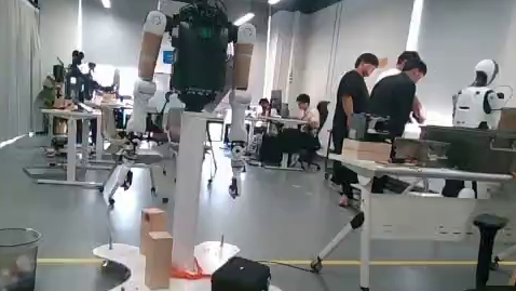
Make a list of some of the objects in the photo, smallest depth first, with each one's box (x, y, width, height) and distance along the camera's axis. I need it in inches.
wooden block: [145, 232, 28, 58]; 73.2 in
wooden block: [139, 208, 28, 47]; 85.9 in
cardboard box: [342, 138, 50, 25]; 90.9 in
humanoid robot: [453, 59, 53, 71]; 145.5 in
white table: [37, 109, 67, 80]; 159.4 in
white table: [264, 117, 44, 54]; 263.9 in
office chair: [300, 101, 30, 70]; 273.2 in

